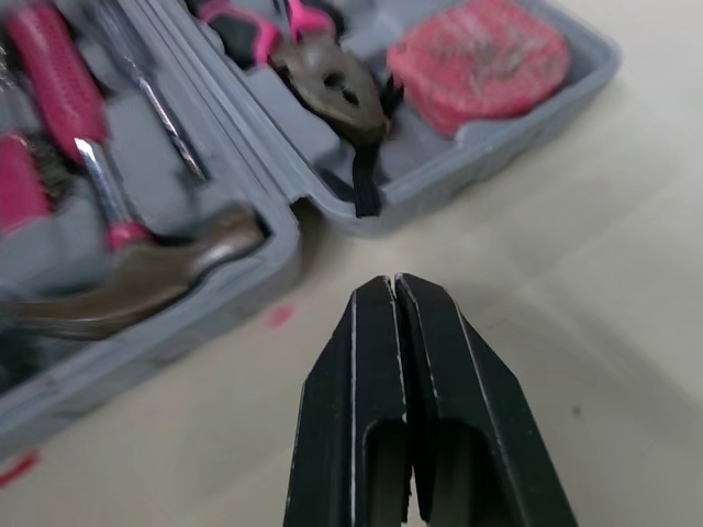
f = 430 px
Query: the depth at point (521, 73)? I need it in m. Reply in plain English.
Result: In this image, the depth of point (521, 73) is roughly 0.14 meters.
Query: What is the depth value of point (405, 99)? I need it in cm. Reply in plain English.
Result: The depth of point (405, 99) is 15 centimeters.
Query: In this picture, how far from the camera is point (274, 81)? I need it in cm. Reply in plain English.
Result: Relative to the camera, point (274, 81) sits at a depth of 16 centimeters.
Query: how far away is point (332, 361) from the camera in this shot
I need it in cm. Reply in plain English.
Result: Point (332, 361) appears at a camera distance of 7 centimeters.
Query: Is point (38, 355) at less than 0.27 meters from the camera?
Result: yes
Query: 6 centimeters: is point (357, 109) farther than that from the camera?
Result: yes
